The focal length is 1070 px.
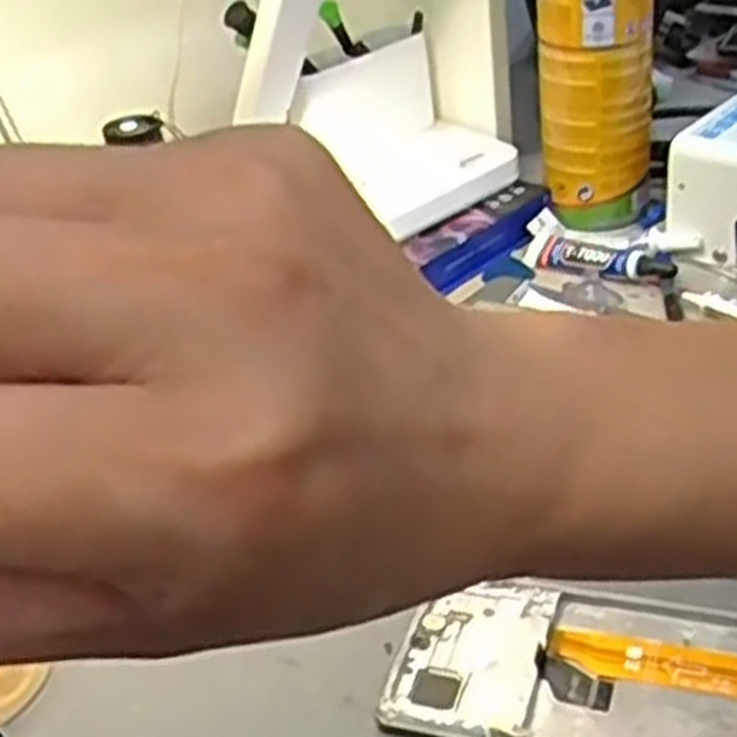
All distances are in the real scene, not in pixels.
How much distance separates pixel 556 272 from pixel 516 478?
44.7 centimetres

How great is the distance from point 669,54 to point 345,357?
89.4 centimetres

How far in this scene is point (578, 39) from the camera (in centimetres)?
60.2

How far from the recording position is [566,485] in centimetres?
18.3

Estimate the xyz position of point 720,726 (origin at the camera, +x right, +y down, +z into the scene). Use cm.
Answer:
(11.1, 11.3, 33.4)

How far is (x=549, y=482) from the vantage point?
180 mm

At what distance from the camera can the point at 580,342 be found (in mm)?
197

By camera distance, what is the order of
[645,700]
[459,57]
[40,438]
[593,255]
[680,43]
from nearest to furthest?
[40,438]
[645,700]
[593,255]
[459,57]
[680,43]

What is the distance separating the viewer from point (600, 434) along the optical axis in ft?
0.623

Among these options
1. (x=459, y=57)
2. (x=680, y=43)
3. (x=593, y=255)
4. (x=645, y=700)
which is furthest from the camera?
(x=680, y=43)

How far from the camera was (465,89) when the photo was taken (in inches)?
27.10

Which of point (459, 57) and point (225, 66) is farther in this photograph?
point (459, 57)

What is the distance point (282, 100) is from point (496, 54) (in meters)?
0.154

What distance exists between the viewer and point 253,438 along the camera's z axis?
0.125 meters

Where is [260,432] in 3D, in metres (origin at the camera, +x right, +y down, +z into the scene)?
(-0.013, 0.007, 0.126)

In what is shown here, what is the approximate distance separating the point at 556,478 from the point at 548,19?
494 mm

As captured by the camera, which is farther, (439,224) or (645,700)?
(439,224)

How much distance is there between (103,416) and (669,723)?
269mm

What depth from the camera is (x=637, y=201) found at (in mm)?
655

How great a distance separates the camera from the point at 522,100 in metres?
0.713

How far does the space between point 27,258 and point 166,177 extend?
0.024m

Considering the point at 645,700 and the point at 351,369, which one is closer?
the point at 351,369

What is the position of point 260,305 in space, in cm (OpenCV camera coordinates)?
(-1.3, -0.8, 13.3)
